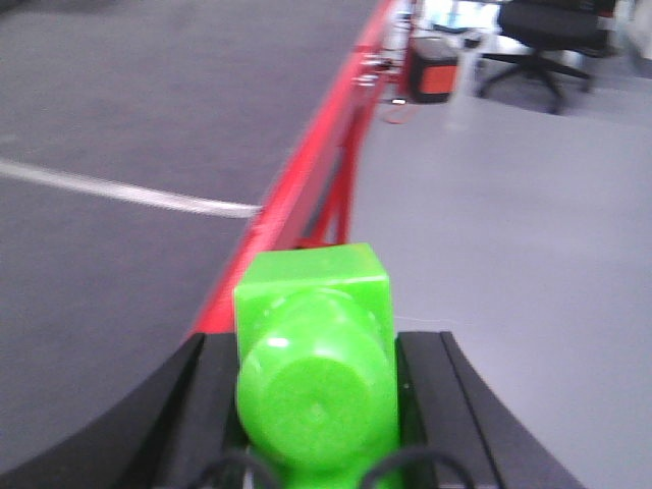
Looking through the camera, the conveyor at (123, 122) is about 84.4 centimetres away.
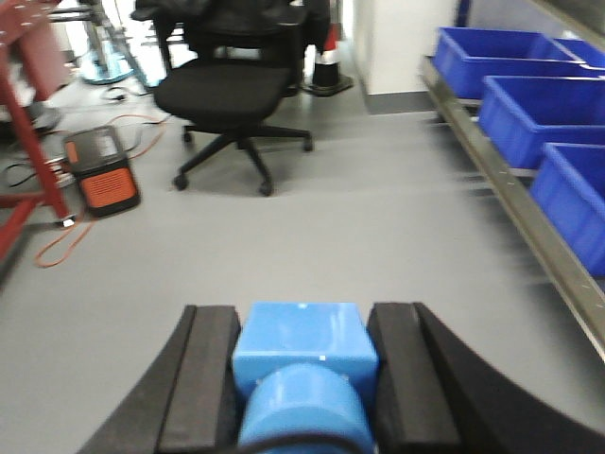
Looking through the camera, the spot at pixel (164, 172) is about 209.5 centimetres away.
